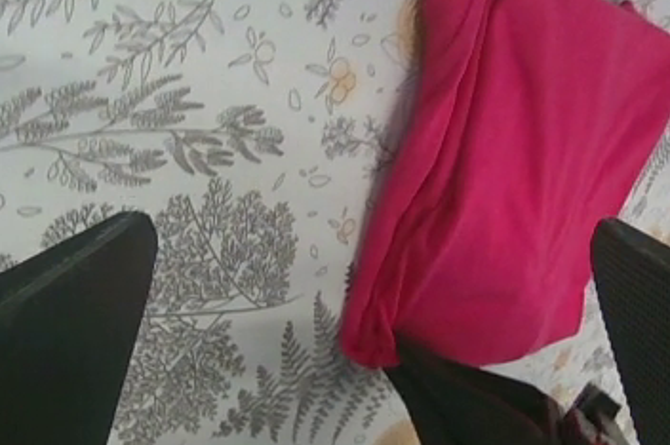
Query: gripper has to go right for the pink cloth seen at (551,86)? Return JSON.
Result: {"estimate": true}
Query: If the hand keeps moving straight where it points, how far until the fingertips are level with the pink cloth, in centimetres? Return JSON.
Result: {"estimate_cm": 15.6}
